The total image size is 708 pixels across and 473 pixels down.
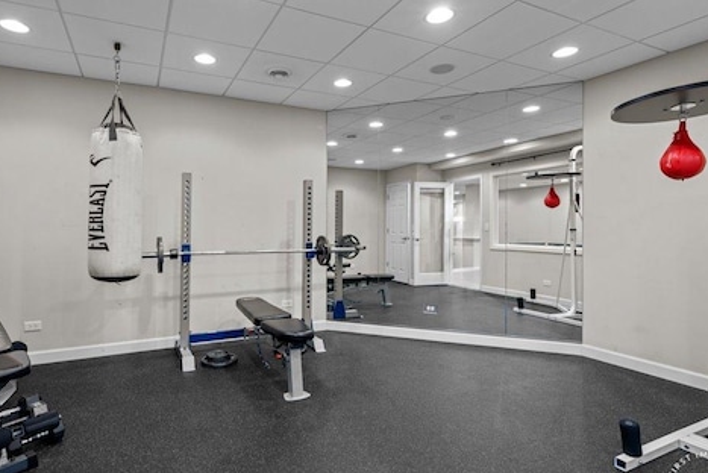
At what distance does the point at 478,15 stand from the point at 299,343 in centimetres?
254

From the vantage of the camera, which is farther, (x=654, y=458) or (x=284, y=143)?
(x=284, y=143)

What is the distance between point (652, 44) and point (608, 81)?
0.58 metres

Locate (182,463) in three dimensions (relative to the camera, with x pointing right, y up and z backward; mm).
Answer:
(-909, -1194, -2014)

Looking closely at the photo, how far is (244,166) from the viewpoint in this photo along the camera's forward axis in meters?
4.29

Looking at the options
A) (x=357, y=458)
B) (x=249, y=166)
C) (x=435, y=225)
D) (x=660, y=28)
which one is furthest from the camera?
(x=435, y=225)

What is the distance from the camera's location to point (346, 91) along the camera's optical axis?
417 cm

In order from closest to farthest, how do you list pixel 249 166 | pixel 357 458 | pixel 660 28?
pixel 357 458 → pixel 660 28 → pixel 249 166

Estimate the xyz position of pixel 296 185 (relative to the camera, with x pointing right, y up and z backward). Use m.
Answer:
(-0.69, 0.59, -4.61)

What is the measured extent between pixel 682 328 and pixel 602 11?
2.52 meters

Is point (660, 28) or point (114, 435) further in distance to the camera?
point (660, 28)

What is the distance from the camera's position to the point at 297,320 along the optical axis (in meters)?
3.06

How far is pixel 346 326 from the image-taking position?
4.81m

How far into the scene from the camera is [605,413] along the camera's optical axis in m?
2.94

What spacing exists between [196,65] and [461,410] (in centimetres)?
342

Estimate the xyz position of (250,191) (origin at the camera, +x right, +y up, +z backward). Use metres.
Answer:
(-1.16, 0.49, -4.33)

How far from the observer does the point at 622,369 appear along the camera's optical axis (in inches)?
152

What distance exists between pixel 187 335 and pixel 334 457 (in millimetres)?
2016

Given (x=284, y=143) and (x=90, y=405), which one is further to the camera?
(x=284, y=143)

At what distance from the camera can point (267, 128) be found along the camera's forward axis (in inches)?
174

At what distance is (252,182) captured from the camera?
14.2 feet

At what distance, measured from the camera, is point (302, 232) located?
4595mm

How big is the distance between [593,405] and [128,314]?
3.91 m
